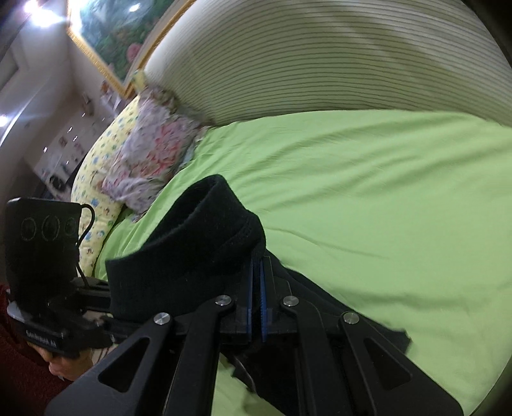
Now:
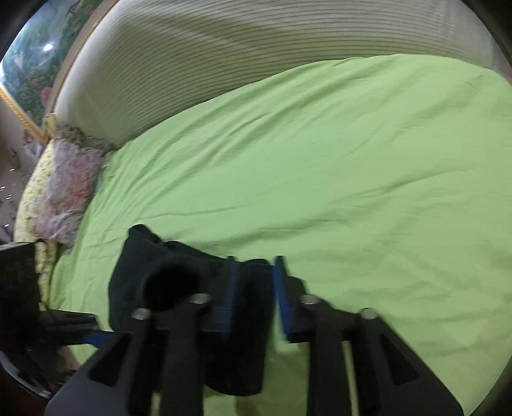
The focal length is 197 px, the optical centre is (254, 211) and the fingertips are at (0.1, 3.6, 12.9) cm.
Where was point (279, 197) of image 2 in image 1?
[426, 264]
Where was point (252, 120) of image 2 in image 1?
[403, 159]
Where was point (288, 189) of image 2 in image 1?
[435, 258]
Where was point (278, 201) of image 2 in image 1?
[425, 268]
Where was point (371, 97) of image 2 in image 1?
[505, 178]
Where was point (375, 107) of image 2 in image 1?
[507, 190]
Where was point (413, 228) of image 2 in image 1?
out of view
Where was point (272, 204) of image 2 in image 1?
[419, 269]
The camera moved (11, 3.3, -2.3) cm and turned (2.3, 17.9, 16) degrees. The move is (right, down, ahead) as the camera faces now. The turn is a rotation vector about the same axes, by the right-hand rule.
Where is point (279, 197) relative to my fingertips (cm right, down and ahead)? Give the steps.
Same point in image 1: (426, 264)
Lens distortion: too large to triangulate
Depth by eye ≈ 21.4 cm
Right of the camera = (x - centre x) · depth / focal length = (279 - 254) · 21.4 / 197 = 2.7 cm
Down from the camera = (y - centre y) · depth / focal length = (197 - 211) · 21.4 / 197 = -1.5 cm
Offset = (right, down, depth) - fingertips = (2.7, -1.5, 21.4) - (0.1, 3.6, 12.9) = (2.6, -5.1, 8.5) cm
If I closed now, would that point be between the fingertips? no
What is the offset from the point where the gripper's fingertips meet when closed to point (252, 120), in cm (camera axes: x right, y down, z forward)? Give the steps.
Same point in image 1: (403, 159)
Lens distortion: too large to triangulate
Depth by eye ≈ 28.2 cm
Right of the camera ≈ -0.4 cm
Down from the camera ≈ -14.1 cm
Offset = (right, down, depth) - fingertips = (-0.4, -14.1, 28.2) - (0.1, 3.6, 12.9) = (-0.5, -17.7, 15.3) cm
If I closed now, would that point be between the fingertips? no
